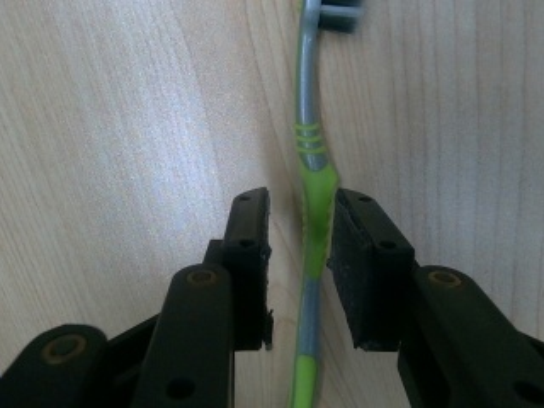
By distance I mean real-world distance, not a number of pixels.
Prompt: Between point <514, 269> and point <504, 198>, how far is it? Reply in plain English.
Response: 2.7 cm

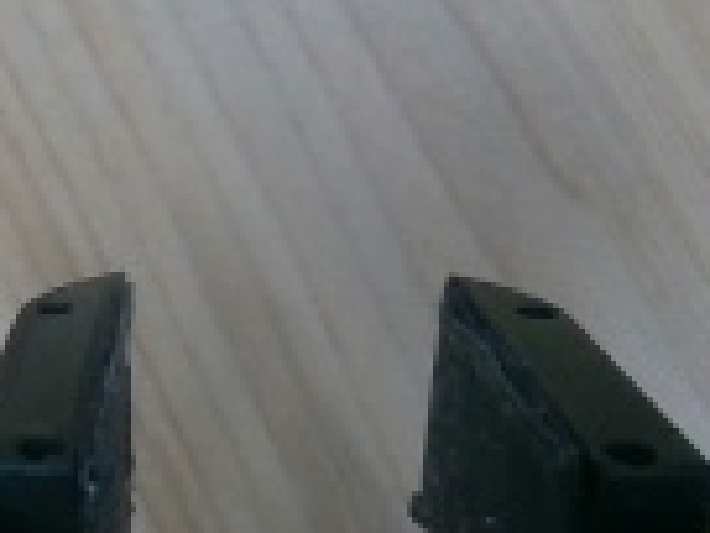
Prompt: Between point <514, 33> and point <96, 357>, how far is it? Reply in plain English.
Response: 11.1 cm

